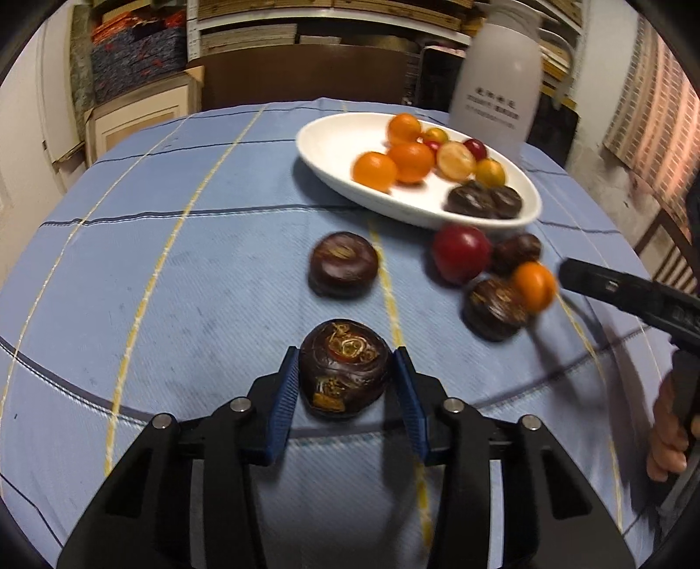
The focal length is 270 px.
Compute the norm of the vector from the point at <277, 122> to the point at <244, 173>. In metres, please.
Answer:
0.19 m
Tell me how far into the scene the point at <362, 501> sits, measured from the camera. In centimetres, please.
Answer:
9 cm
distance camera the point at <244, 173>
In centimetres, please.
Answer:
24 cm
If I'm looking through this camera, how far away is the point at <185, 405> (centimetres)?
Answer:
11 cm
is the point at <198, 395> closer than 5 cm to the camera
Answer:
No
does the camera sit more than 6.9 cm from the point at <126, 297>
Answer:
Yes
